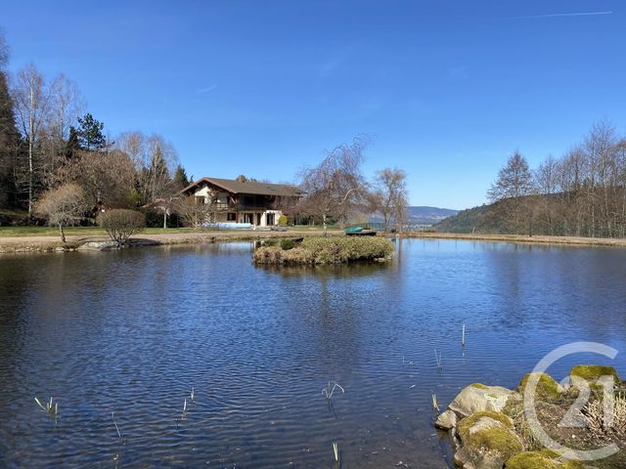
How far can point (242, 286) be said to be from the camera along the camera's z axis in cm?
2041

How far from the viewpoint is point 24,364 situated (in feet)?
32.0

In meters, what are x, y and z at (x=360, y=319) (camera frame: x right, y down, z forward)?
(1.51, 2.70, 14.41)

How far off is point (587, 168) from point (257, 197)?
47832 millimetres

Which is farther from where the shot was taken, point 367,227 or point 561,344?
point 367,227

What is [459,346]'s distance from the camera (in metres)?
11.6

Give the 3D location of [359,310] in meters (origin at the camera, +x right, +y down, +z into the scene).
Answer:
(1.62, 2.64, 15.73)

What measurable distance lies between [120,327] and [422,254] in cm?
2934

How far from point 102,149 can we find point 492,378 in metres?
67.3

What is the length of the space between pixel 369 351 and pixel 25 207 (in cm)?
5616

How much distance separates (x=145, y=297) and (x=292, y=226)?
57154mm

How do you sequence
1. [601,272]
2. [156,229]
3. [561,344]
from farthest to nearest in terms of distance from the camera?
[156,229]
[601,272]
[561,344]

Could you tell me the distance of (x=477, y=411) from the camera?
7.00 metres

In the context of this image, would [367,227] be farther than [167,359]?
Yes

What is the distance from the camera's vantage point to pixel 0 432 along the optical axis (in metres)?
6.88

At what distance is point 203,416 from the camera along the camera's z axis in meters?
7.49

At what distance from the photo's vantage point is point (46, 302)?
1611cm

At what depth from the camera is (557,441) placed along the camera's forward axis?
6.18 meters

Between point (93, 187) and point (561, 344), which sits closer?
point (561, 344)

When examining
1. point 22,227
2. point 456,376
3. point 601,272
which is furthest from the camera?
point 22,227

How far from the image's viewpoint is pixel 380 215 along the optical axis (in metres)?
63.5

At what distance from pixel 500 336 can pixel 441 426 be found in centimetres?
623

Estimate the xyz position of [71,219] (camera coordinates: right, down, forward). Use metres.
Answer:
(-19.76, -1.24, 37.06)
